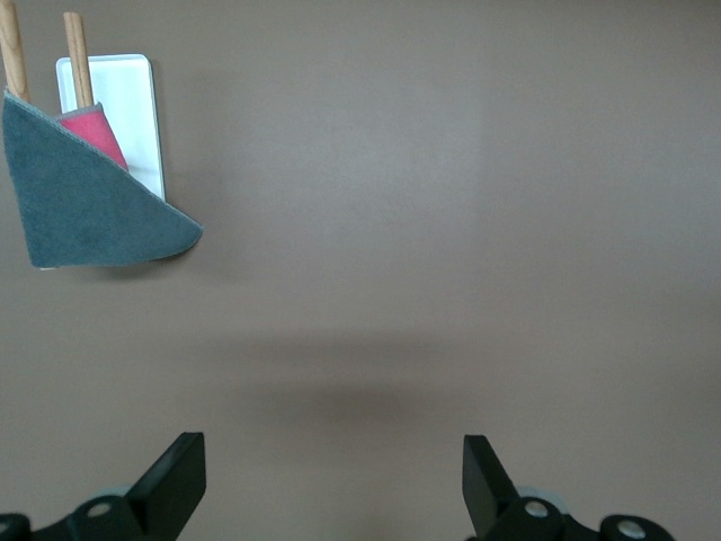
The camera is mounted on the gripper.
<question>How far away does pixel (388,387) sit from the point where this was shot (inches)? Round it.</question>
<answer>22 inches</answer>
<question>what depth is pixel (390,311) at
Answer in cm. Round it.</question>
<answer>56 centimeters</answer>
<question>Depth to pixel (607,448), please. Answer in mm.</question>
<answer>586 millimeters</answer>
